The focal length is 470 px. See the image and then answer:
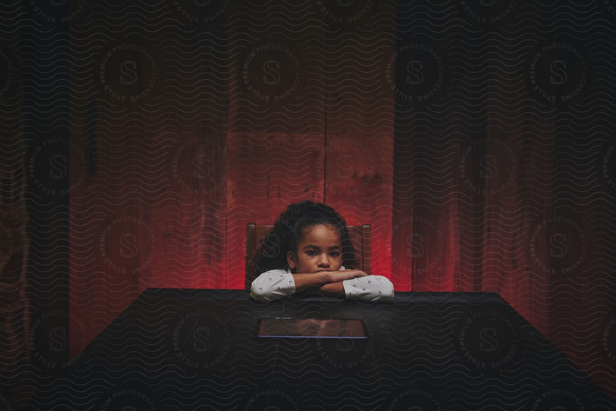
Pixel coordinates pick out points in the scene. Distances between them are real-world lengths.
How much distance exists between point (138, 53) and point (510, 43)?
205 centimetres

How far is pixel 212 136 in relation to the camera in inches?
104

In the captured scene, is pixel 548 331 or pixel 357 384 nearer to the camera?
pixel 357 384

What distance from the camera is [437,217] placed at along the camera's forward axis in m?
2.70

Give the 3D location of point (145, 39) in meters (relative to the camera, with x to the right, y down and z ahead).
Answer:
(-0.89, -0.91, 2.58)

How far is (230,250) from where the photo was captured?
8.87ft

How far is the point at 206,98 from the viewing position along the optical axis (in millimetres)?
2625

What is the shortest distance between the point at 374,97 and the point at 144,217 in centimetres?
146

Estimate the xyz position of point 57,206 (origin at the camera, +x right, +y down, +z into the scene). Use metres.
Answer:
(-1.37, 0.01, 2.57)

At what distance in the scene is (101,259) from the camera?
269cm

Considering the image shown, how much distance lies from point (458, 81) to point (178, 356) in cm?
213

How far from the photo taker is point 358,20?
261 cm

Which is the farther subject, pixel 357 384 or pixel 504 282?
pixel 504 282

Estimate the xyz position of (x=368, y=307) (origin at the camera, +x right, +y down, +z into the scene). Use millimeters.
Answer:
(218, 364, 1690)

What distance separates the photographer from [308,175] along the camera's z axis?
2.68 metres

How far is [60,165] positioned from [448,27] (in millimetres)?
2251

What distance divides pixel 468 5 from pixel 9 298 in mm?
2827

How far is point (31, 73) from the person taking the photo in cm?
244

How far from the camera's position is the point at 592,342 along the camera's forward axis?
2.58 metres

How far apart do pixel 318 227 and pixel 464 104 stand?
51.5 inches
